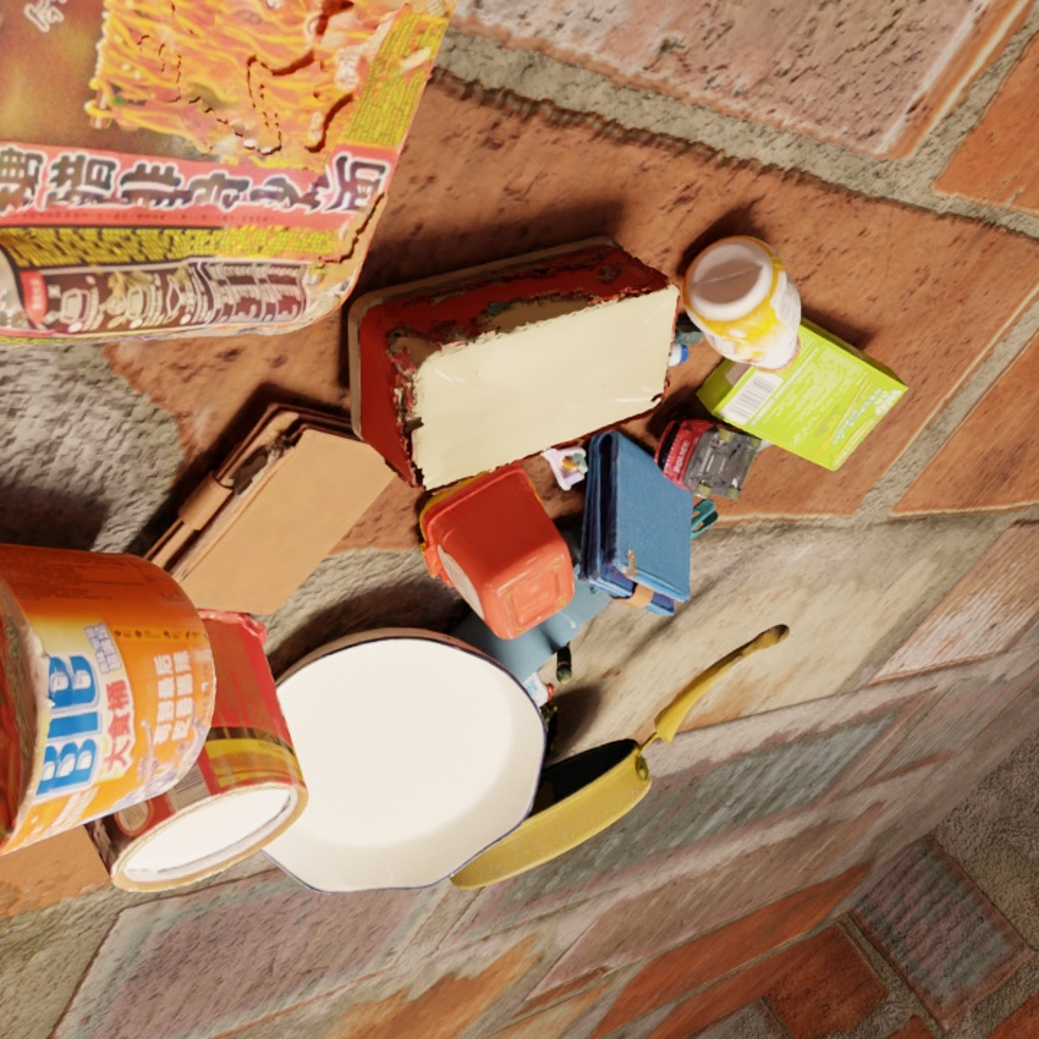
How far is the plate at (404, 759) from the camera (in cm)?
87.9
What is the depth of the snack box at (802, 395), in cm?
93.6
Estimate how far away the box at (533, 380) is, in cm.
67.7
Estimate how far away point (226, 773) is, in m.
0.676
